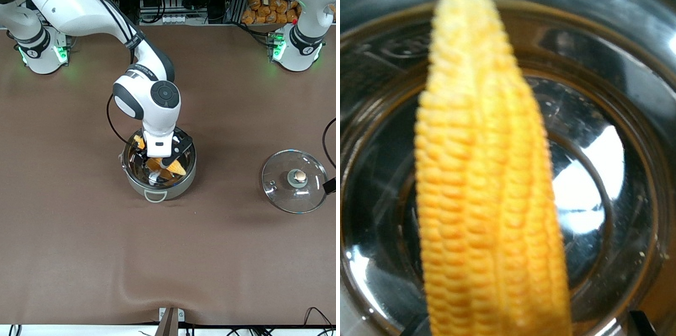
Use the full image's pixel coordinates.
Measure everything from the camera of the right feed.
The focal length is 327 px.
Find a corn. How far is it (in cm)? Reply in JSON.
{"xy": [494, 248], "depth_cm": 11.3}
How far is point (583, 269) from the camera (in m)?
0.221
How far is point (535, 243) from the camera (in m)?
0.118
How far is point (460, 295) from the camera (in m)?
0.114
